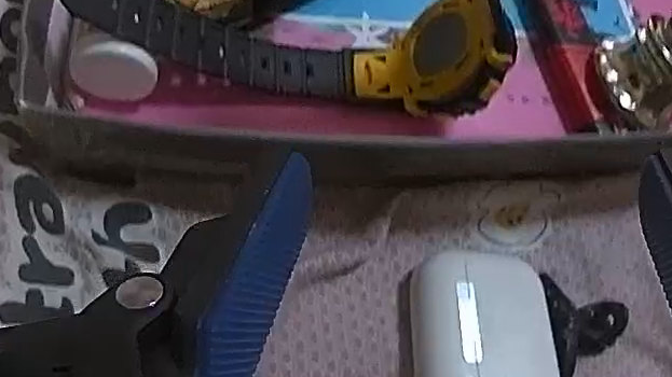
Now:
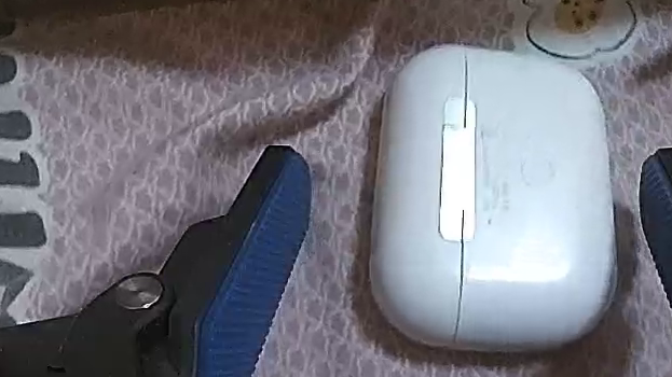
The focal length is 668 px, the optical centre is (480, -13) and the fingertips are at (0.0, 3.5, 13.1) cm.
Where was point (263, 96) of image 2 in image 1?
[315, 252]
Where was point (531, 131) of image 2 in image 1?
[506, 300]
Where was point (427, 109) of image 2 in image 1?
[446, 287]
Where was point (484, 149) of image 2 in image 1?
[482, 311]
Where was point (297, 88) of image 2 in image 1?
[339, 249]
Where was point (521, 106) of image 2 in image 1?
[500, 286]
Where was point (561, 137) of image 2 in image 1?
[522, 302]
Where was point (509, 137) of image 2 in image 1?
[494, 304]
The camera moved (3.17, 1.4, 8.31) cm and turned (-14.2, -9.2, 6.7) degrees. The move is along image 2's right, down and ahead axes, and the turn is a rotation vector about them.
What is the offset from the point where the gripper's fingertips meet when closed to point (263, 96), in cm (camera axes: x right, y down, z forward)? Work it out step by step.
Same point in image 1: (315, 252)
Lens distortion: significant, but it mostly cancels in the depth
Without the rotation = (315, 252) rotated by (14.2, 9.2, -6.7) degrees = (452, 80)
Disparity in x = 452 − 263 = 189 px
Pixels from centre = 452 − 480 = -28 px
Depth = (focal length × move right − pixels from centre × move ahead) / disparity = (668 × 3.17 − (-28) × 8.31) / 189 = (2117.56 − (-232.68)) / 189 = 2350.24 / 189 = 12.4 cm
Right of the camera ≈ -4.2 cm
Down from the camera ≈ 2.1 cm
From the fingertips = (right, down, depth) − fingertips = (-4.2, 2.1, 12.4) − (0.0, 3.5, 13.1) = (-4.2, -1.4, -0.7) cm
Between the fingers? maybe
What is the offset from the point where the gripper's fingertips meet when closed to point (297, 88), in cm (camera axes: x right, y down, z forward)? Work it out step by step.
Same point in image 1: (339, 249)
Lens distortion: significant, but it mostly cancels in the depth
Without the rotation = (339, 249) rotated by (14.2, 9.2, -6.7) degrees = (473, 76)
Disparity in x = 473 − 297 = 176 px
Pixels from centre = 473 − 480 = -7 px
Depth = (focal length × move right − pixels from centre × move ahead) / disparity = (668 × 3.17 − (-7) × 8.31) / 176 = (2117.56 − (-58.17)) / 176 = 2175.73 / 176 = 12.4 cm
Right of the camera ≈ -3.5 cm
Down from the camera ≈ 2.0 cm
From the fingertips = (right, down, depth) − fingertips = (-3.5, 2.0, 12.4) − (0.0, 3.5, 13.1) = (-3.5, -1.5, -0.7) cm
Between the fingers? maybe
